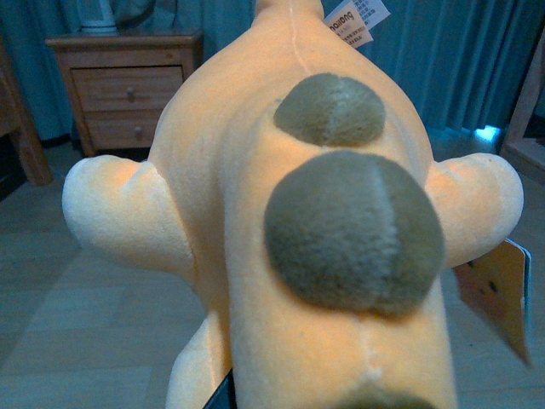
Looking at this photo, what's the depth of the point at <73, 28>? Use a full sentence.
The distance from the camera to the point at <73, 28> is 1.385 m.
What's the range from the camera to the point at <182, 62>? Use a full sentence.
The point at <182, 62> lies at roughly 1.188 m from the camera.
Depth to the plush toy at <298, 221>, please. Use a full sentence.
From the viewpoint of this photo, the plush toy at <298, 221> is 0.045 m away.
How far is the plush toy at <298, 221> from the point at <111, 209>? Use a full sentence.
Taking depth into account, the plush toy at <298, 221> and the point at <111, 209> are 0.089 m apart.
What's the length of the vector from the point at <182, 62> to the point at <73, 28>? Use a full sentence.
Measured in 3D, the distance from the point at <182, 62> to the point at <73, 28> is 0.588 m.
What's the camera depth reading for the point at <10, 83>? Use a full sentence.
From where the picture was taken, the point at <10, 83> is about 1.081 m away.
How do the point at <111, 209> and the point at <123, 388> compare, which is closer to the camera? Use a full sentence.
Of the two, the point at <111, 209> and the point at <123, 388>, the one nearest the camera is the point at <111, 209>.
